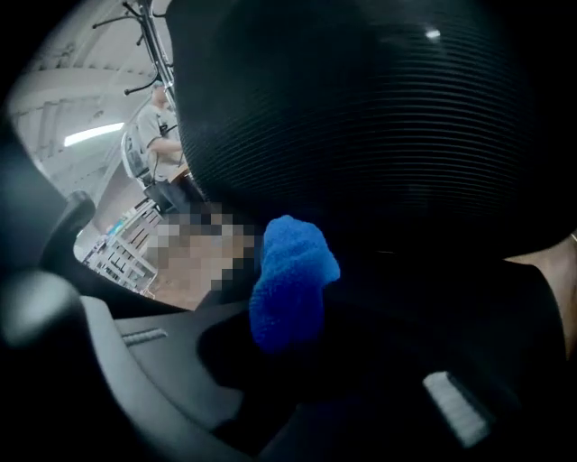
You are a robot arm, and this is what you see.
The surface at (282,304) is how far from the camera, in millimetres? 66mm
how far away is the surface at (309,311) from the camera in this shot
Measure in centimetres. 6.7cm
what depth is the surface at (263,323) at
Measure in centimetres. 6.6cm
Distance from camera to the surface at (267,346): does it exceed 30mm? yes
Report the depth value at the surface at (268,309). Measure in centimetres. 6.6cm
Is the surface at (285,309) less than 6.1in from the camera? yes
